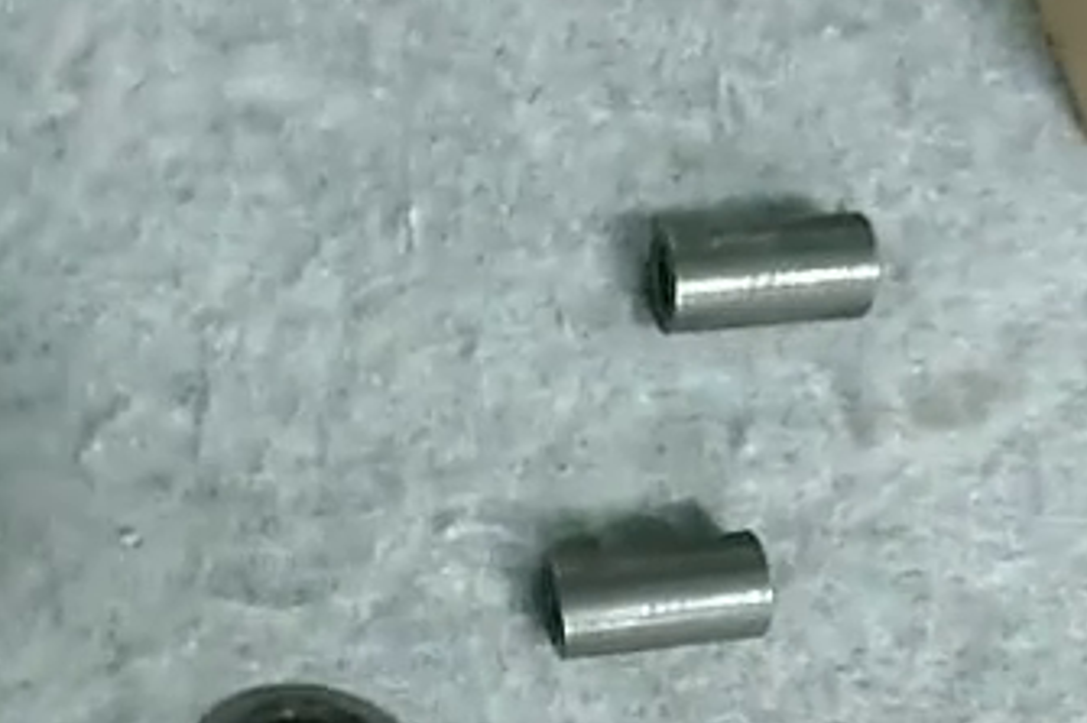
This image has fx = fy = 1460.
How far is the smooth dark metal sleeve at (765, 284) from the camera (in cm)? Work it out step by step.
Physical span ≈ 1.5 cm
Endpoints: (764, 229), (766, 323)
Span in the image = √((766 - 764)² + (323 - 229)²) = 94 px
Depth = focal length × physical span / span in the image = 1460 × 1.5 / 94 = 23.3 cm
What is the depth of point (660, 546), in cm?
23.7
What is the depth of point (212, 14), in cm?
25.6
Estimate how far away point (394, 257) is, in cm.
25.1
